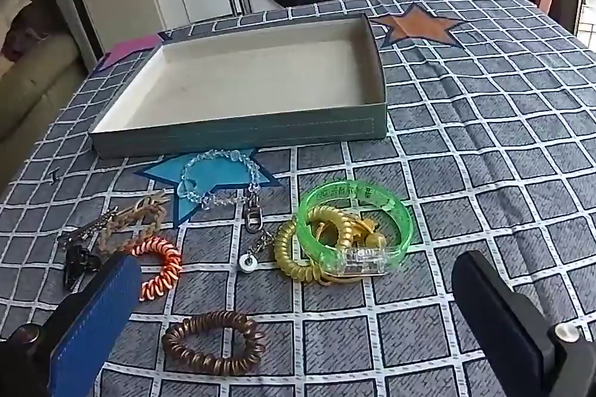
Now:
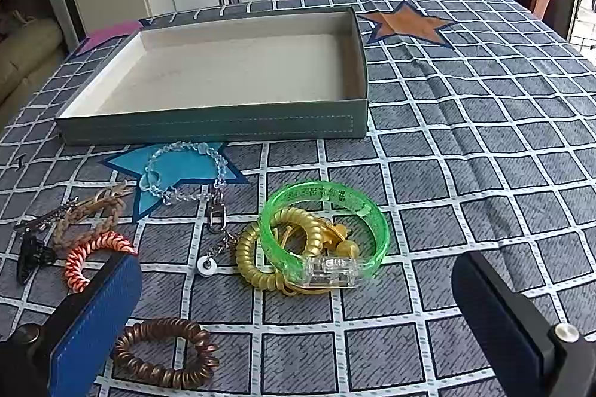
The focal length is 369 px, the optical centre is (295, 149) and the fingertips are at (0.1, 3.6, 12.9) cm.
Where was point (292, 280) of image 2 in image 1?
[328, 271]
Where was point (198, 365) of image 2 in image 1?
[246, 352]
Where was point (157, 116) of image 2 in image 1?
[187, 127]
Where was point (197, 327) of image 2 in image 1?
[244, 318]
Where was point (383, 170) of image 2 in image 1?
[403, 168]
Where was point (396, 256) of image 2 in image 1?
[419, 245]
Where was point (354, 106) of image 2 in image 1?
[374, 110]
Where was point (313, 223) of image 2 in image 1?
[344, 218]
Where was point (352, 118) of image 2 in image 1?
[373, 121]
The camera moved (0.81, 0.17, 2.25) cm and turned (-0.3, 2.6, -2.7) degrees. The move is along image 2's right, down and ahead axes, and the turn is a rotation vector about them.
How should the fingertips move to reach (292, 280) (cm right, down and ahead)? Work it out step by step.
Match in image 1: (328, 271)
Lens distortion: too large to triangulate
Depth by eye ≈ 18.4 cm
Right of the camera ≈ -0.2 cm
Down from the camera ≈ 6.8 cm
Offset = (right, down, depth) - fingertips = (-0.2, 6.8, 18.4) - (0.1, 3.6, 12.9) = (-0.3, 3.2, 5.5) cm
Between the fingers? no
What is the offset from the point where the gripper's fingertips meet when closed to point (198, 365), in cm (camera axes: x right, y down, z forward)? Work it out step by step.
Match in image 1: (246, 352)
Lens distortion: too large to triangulate
Depth by eye ≈ 15.6 cm
Right of the camera ≈ -4.8 cm
Down from the camera ≈ 10.7 cm
Offset = (right, down, depth) - fingertips = (-4.8, 10.7, 15.6) - (0.1, 3.6, 12.9) = (-4.9, 7.1, 2.7) cm
Between the fingers? no
